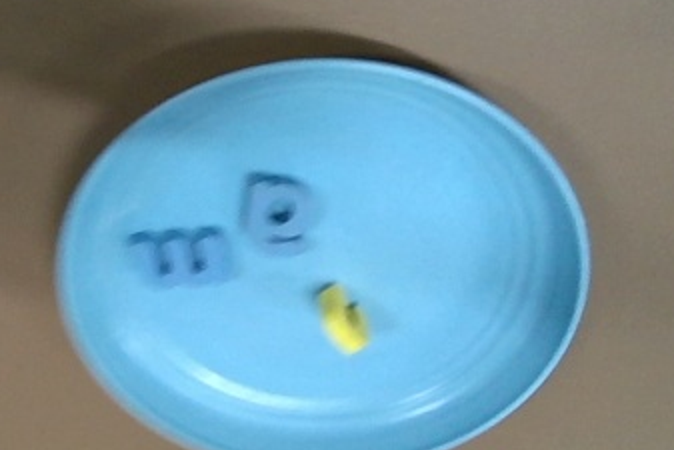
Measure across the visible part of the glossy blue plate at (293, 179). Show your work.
True size: about 19.4 cm
Edge pixels: (59, 267), (589, 267)
Size in the image = 589 - 59 = 530 px
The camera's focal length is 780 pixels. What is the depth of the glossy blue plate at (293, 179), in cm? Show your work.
Depth = focal length * true size / size in the image = 780 * 19.4 / 530 = 28.6 cm
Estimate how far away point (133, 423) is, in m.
0.373
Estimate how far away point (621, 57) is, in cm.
25.9
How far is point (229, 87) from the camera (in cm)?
25.4
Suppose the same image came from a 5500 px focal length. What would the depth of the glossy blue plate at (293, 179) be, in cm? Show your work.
Depth = focal length * true size / size in the image = 5500 * 19.4 / 530 = 201.3 cm
